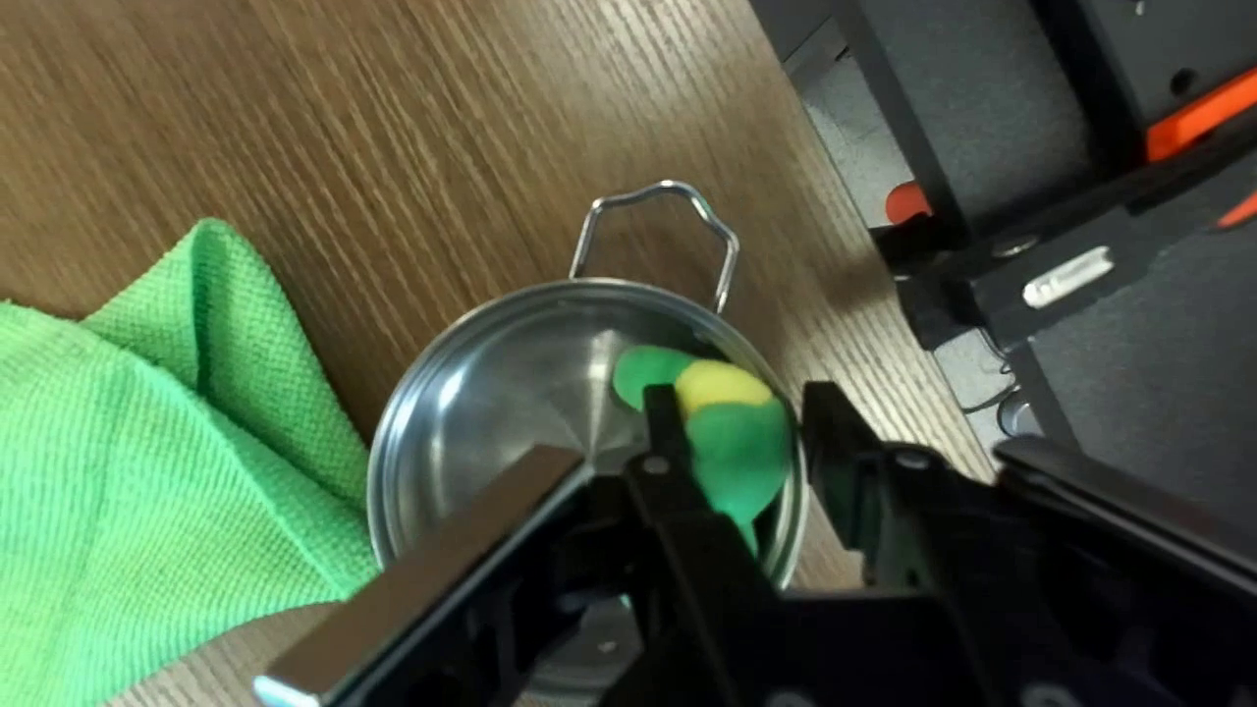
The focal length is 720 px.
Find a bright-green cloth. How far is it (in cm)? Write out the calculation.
Pixel: (148, 471)
Edges: (77, 322), (209, 640)
Apparent span = sqrt((209 - 77)^2 + (640 - 322)^2) = 344 px
True span ≈ 8.7 cm
Depth = focal length * true span / apparent span = 720 * 8.7 / 344 = 18.2 cm
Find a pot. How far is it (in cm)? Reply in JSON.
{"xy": [490, 363], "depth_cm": 17.9}
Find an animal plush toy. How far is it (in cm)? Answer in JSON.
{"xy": [737, 457], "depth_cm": 13.8}
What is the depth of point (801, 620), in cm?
8.6
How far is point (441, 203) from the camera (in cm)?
18.8
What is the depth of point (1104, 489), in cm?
11.0
